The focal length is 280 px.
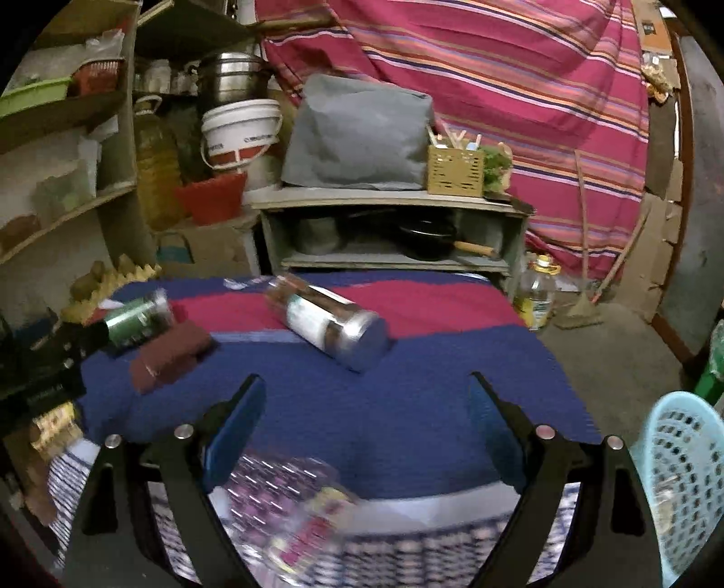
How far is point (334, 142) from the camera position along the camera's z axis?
709mm

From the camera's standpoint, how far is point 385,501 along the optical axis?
0.153 metres

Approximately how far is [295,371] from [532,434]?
0.764 feet

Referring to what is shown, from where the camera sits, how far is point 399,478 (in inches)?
6.61

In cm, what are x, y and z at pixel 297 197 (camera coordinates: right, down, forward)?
(-18.0, -27.3, 71.3)

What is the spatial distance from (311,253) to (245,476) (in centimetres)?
76.2

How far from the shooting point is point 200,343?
0.267 metres

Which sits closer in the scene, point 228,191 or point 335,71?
point 228,191

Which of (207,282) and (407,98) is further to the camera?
(407,98)

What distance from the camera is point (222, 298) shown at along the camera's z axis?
0.371 m

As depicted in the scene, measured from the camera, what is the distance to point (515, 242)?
0.699 metres

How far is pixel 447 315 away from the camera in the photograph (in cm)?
31.7

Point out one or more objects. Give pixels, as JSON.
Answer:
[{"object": "blue basket", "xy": [679, 489]}, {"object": "clear blister pack", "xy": [290, 507]}]

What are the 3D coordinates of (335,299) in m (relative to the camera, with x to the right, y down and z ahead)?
(-0.027, 0.002, 0.275)

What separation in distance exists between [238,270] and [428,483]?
2.122 feet

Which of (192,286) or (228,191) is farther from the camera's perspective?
(228,191)

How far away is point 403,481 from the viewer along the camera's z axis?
16.5cm

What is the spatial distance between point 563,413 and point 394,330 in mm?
198
